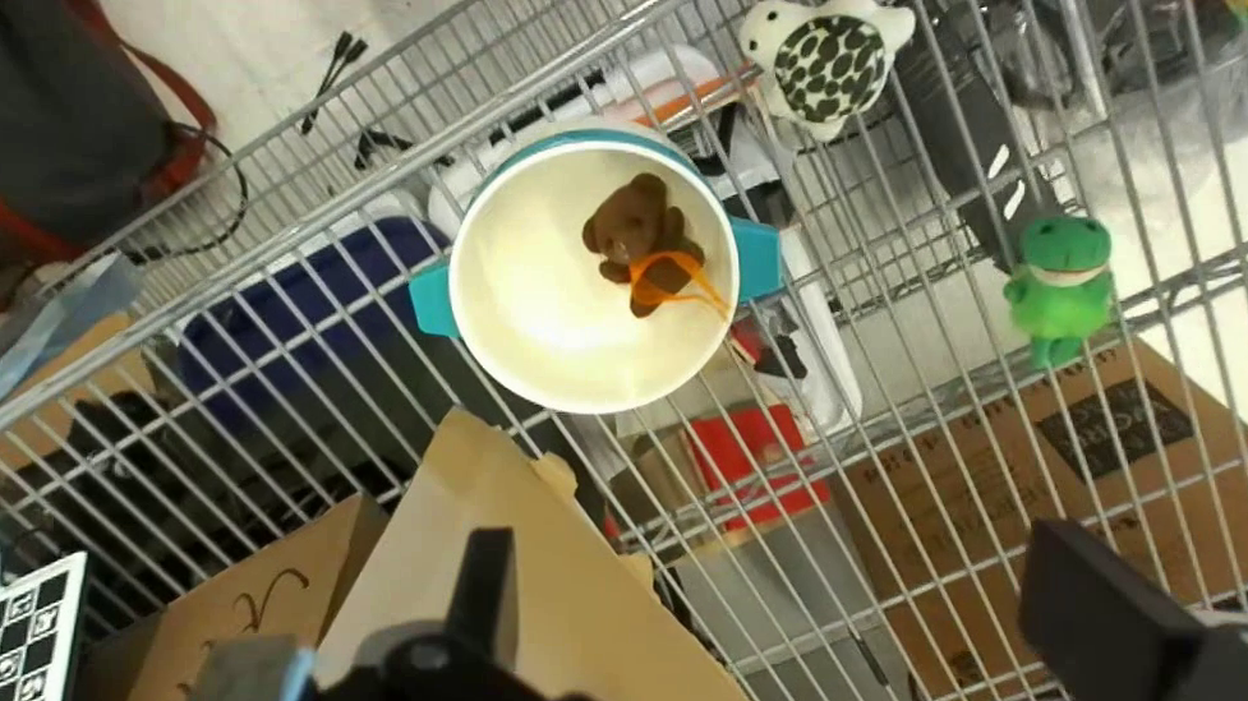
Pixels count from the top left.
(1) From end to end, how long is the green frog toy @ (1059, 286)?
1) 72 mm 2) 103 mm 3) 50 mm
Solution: 1
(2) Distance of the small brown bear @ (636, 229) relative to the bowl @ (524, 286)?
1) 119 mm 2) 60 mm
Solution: 2
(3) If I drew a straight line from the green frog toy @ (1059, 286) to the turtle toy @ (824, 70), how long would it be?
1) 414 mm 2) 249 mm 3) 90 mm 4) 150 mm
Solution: 4
